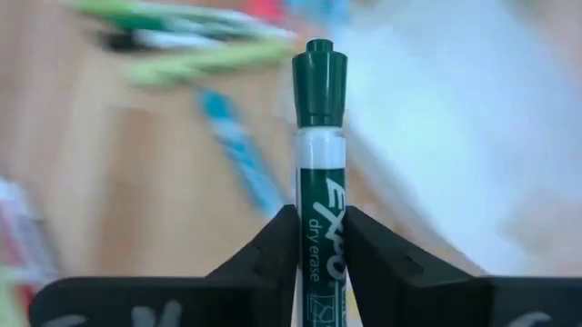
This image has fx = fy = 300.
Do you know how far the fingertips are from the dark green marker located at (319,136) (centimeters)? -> Around 3.3 centimeters to the dark green marker located at (319,136).
